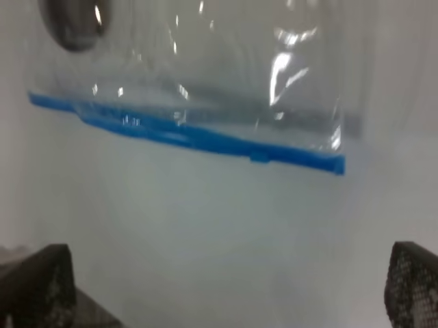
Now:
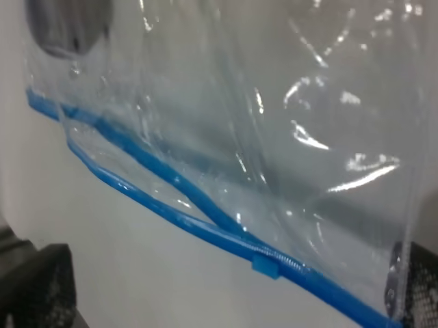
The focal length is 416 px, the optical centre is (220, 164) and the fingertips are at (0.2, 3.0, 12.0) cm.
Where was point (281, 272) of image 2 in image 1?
[270, 157]
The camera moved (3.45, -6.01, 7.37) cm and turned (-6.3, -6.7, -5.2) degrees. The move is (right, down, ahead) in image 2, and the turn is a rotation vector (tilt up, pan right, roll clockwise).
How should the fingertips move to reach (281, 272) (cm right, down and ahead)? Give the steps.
Match in image 1: (270, 157)
Lens distortion: small
Corrected for the turn = (270, 157) rotated by (6.3, 6.7, 5.2) degrees = (323, 117)
Disparity in y = 117 − 272 = -155 px
Pixels from centre = 117 − 164 = -47 px
Depth = (focal length × move down − pixels from centre × move ahead) ÷ disparity = (416 × (-6.01) − (-47) × 7.37) ÷ (-155) = (-2500.16 − (-346.39)) ÷ (-155) = -2153.77 ÷ (-155) = 13.9 cm
Right of the camera = (x − centre x) × depth ÷ focal length = (281 − 220) × 13.9 ÷ 416 = 2.0 cm
Down from the camera = (y − centre y) × depth ÷ focal length = (272 − 164) × 13.9 ÷ 416 = 3.6 cm
Offset = (right, down, depth) − fingertips = (2.0, 3.6, 13.9) − (0.2, 3.0, 12.0) = (1.8, 0.6, 1.9) cm
Between the fingers? maybe
